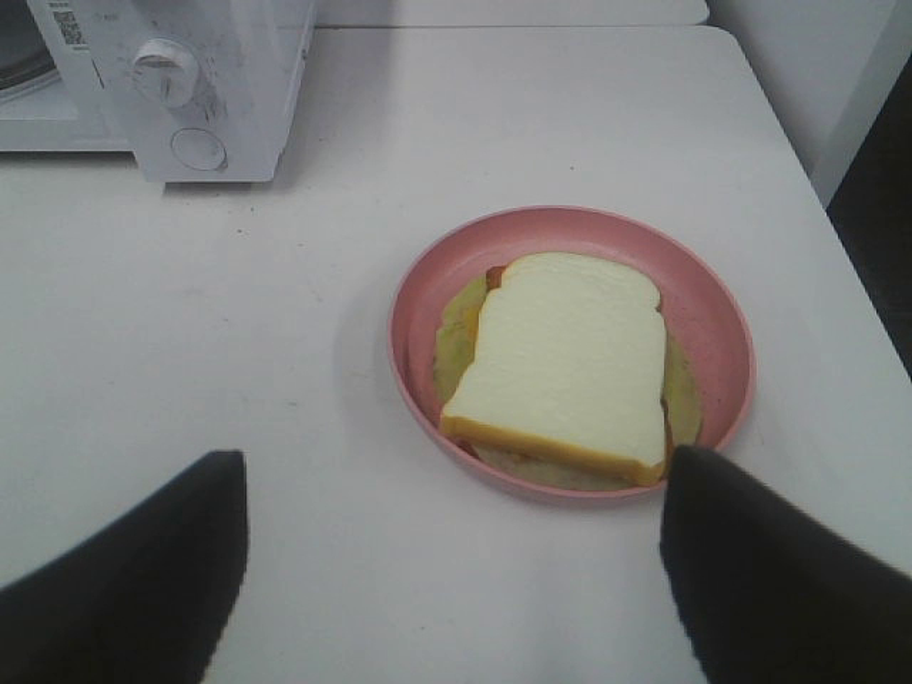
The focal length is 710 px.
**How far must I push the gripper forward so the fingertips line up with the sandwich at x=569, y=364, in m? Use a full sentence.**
Only counting the approach direction, the sandwich at x=569, y=364 is forward of the fingertip plane by 0.238 m.

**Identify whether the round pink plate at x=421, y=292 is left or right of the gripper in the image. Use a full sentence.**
To center on the round pink plate at x=421, y=292, the arm must translate left.

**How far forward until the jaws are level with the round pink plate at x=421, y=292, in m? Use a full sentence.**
Along the tool axis, the round pink plate at x=421, y=292 sits beyond the tool tip by 0.327 m.

